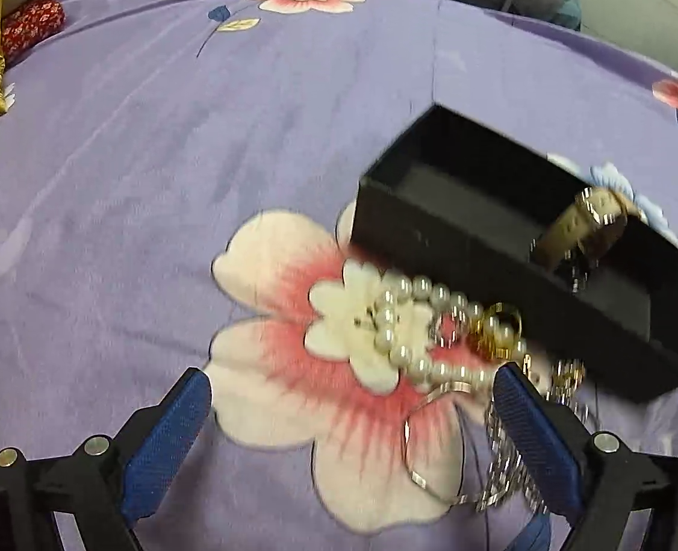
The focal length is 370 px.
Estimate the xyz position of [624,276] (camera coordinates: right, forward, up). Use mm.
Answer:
(188, 191, -2)

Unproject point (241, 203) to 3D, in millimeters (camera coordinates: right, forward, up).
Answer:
(-53, 191, 38)

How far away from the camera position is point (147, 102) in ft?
0.762

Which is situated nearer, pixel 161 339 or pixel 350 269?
pixel 161 339

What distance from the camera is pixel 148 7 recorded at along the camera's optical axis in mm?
329

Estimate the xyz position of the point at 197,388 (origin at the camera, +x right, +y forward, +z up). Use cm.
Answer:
(-4.6, 10.9, -3.6)

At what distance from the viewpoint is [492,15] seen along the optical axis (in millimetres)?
399

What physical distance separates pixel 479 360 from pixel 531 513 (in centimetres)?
7.8

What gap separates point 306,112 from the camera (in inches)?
9.48

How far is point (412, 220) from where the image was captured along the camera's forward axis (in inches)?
6.13

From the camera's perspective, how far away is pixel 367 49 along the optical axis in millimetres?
306

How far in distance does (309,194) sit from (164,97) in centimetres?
15.5

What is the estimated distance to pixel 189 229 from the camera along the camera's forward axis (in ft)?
0.582

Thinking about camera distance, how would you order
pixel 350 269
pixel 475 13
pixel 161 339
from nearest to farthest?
pixel 161 339 < pixel 350 269 < pixel 475 13

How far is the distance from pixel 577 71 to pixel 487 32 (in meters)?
0.128

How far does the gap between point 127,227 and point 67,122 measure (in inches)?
5.74

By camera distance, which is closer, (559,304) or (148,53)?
(559,304)

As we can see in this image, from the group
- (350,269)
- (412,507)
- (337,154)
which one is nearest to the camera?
(412,507)

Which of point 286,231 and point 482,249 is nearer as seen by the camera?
point 482,249

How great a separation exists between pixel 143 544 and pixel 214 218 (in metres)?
0.157

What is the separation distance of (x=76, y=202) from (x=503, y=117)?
1.068ft

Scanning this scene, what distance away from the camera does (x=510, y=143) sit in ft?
0.622

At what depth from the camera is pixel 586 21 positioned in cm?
88.4
